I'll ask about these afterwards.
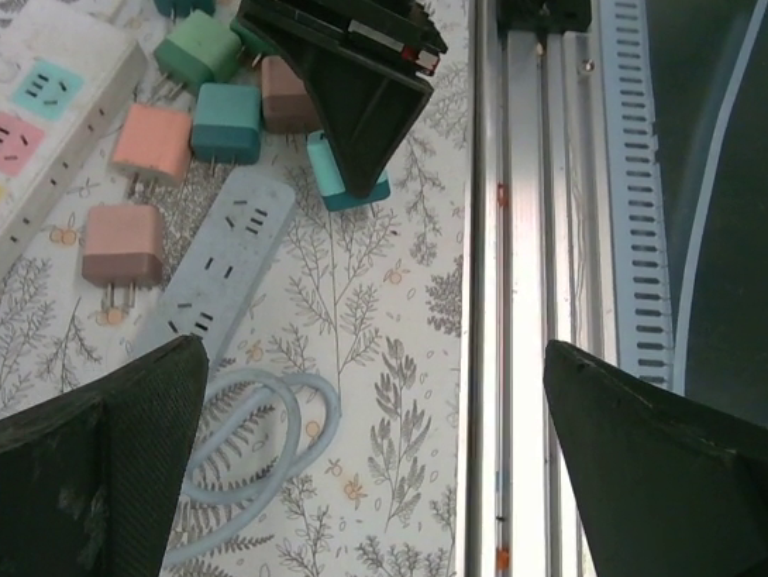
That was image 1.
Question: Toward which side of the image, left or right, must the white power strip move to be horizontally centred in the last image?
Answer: Right.

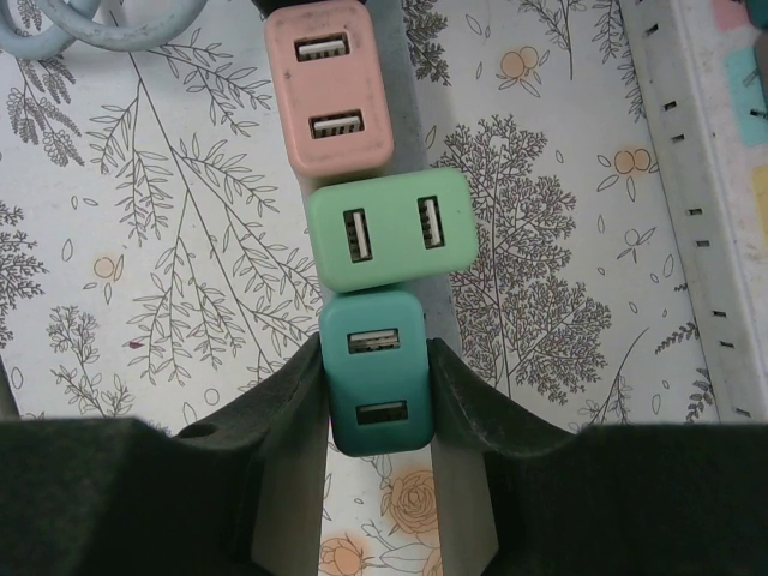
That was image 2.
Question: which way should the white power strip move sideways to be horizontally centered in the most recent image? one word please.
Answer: Left.

